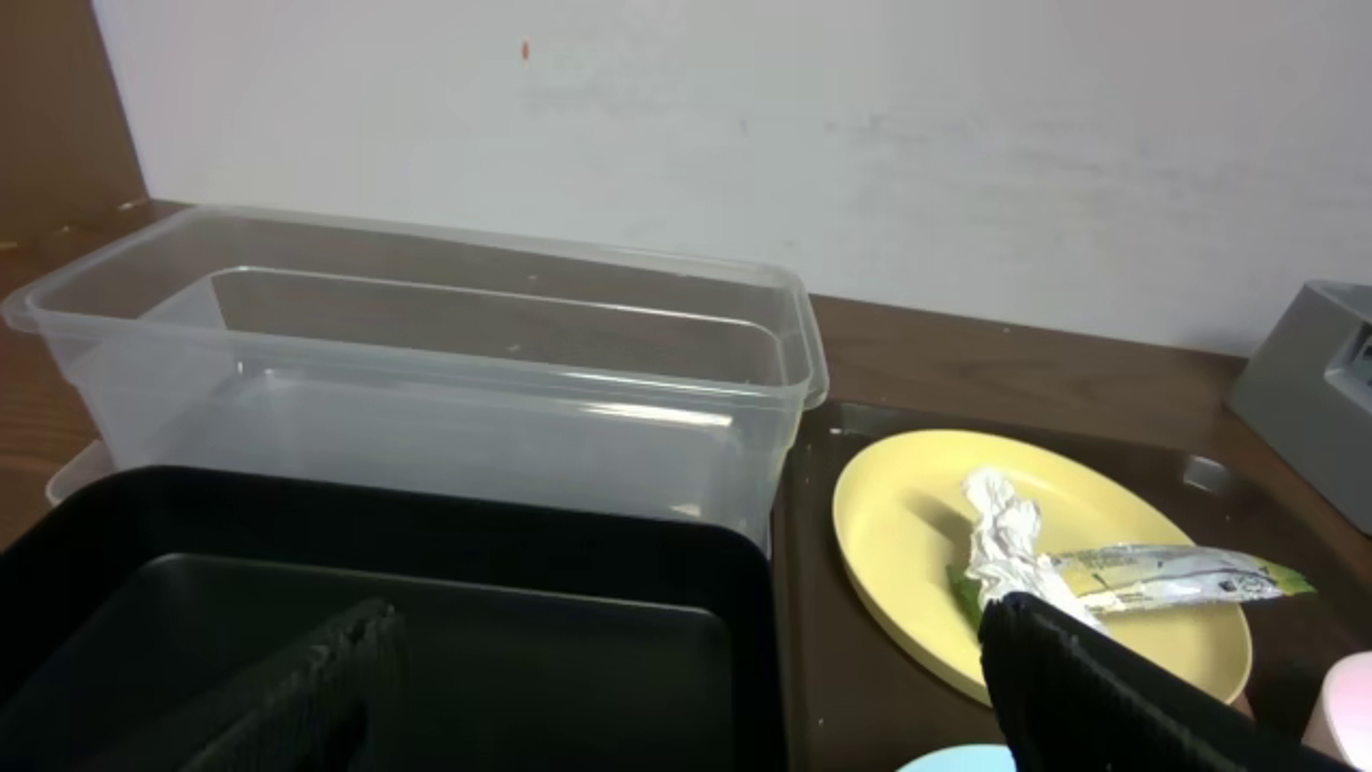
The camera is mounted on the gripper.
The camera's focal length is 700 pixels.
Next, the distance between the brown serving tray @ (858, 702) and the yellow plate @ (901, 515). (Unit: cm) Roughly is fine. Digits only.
12
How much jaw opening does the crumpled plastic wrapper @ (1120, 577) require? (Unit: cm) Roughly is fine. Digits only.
3
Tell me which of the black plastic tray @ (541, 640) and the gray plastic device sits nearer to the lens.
black plastic tray
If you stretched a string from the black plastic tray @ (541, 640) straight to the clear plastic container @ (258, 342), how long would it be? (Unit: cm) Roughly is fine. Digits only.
16
